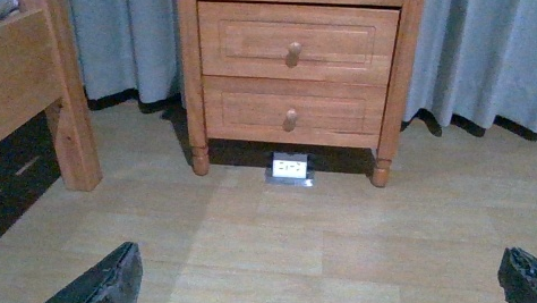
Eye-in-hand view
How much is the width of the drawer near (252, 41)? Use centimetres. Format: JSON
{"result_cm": 14}
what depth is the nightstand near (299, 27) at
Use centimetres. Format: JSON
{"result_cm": 85}
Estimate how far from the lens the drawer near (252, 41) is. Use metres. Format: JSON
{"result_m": 0.87}
